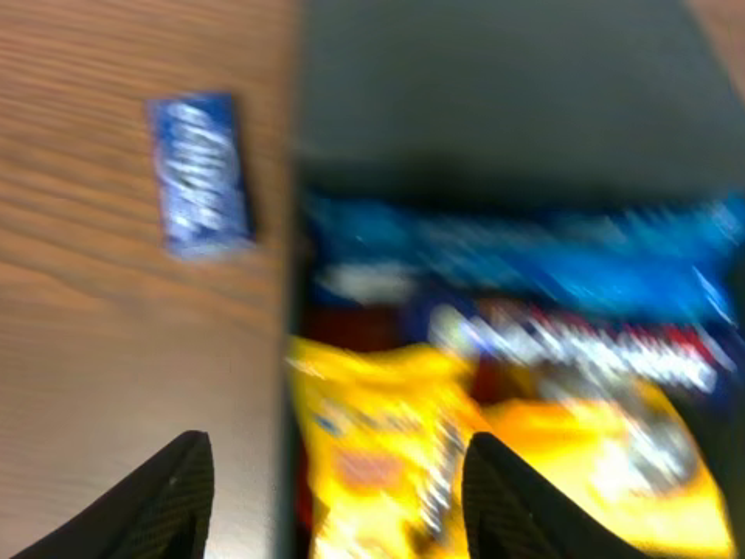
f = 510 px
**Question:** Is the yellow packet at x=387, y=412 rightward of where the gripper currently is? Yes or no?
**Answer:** yes

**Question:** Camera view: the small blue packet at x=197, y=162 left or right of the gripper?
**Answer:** left

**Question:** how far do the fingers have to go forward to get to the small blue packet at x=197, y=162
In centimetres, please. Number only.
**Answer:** 16.6

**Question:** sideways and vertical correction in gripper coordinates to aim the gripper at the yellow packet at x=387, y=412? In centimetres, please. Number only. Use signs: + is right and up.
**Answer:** [2.0, -5.1]

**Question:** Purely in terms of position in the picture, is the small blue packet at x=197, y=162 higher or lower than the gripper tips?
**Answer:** higher

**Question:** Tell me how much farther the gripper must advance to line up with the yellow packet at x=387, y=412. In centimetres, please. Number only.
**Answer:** 7.3

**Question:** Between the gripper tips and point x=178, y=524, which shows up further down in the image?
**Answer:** point x=178, y=524

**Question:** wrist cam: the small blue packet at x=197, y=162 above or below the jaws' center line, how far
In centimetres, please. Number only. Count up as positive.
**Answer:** 1.8

